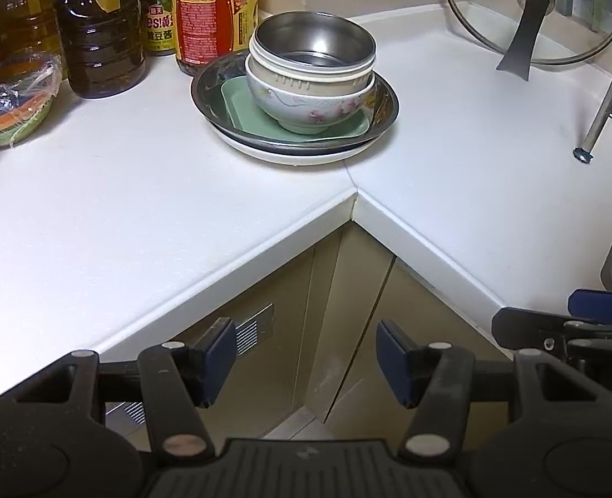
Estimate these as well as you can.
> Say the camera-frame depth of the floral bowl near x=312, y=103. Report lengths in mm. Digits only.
340
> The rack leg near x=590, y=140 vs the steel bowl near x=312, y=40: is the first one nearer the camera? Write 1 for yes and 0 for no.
0
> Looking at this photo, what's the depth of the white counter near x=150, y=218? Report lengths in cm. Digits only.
34.4
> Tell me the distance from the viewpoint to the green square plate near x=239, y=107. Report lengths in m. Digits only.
0.424
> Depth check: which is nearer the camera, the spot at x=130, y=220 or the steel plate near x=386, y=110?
spot at x=130, y=220
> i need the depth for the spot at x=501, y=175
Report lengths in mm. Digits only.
421
